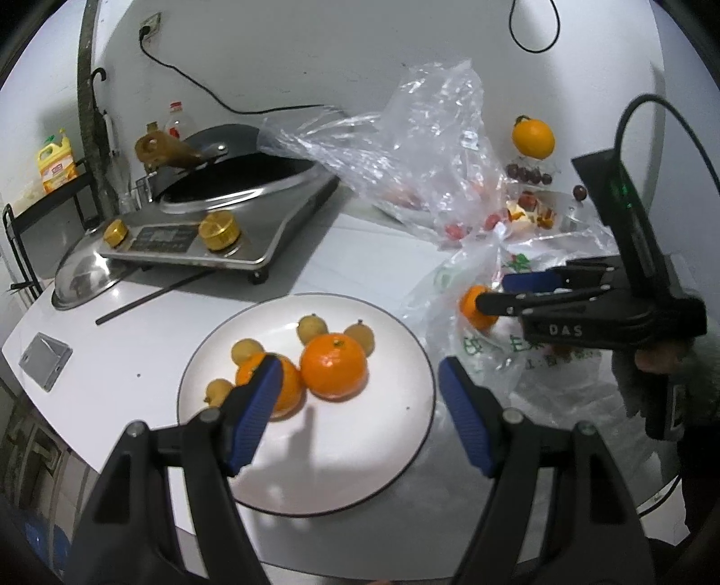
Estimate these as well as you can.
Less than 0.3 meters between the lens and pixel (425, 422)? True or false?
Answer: True.
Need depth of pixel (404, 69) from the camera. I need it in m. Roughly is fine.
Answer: 0.47 meters.
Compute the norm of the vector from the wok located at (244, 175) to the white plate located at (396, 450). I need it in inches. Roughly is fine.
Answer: 15 inches.
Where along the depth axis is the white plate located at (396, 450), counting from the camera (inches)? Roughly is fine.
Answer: 6 inches.
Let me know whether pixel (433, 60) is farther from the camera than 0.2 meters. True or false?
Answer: True.
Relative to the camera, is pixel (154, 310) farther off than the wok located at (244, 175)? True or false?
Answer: False.
